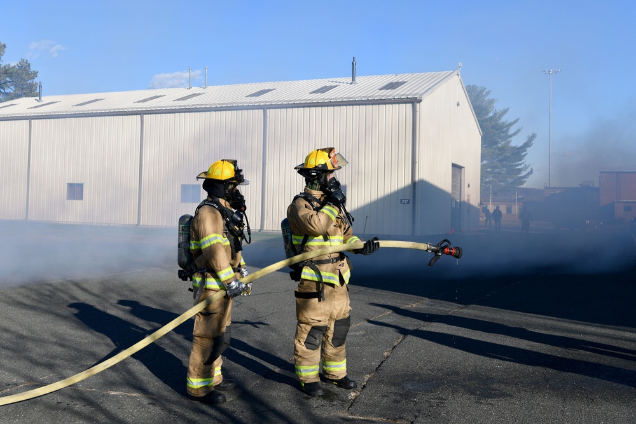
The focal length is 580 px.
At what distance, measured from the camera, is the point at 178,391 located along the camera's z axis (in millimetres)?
4621

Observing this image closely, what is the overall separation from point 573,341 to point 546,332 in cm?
44

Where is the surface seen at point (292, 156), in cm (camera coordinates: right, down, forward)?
(-101, -226, 2347)

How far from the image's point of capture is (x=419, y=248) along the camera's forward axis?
491 centimetres

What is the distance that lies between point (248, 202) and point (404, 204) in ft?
21.0

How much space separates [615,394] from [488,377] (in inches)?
38.9

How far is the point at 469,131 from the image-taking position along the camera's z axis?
32.0m

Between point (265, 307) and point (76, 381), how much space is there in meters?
4.34

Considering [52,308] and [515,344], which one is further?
[52,308]

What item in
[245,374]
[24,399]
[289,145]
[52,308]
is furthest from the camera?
[289,145]

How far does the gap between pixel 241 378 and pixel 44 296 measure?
5382 mm

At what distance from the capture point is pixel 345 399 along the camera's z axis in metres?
4.42

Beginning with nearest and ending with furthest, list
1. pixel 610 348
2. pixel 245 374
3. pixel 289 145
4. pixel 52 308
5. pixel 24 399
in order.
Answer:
1. pixel 24 399
2. pixel 245 374
3. pixel 610 348
4. pixel 52 308
5. pixel 289 145

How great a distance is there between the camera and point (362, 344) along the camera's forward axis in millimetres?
6246

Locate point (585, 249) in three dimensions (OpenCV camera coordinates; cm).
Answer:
(1046, 147, 2273)

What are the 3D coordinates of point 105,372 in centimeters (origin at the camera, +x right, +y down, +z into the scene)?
(-187, 142, 512)

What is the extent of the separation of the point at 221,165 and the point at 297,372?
5.67ft

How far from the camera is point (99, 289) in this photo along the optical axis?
987 centimetres

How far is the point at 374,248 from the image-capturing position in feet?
15.0

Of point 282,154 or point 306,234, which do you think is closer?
point 306,234

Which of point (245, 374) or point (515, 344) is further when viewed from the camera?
point (515, 344)

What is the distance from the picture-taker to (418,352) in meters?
5.94

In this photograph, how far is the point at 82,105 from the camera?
29.7 m
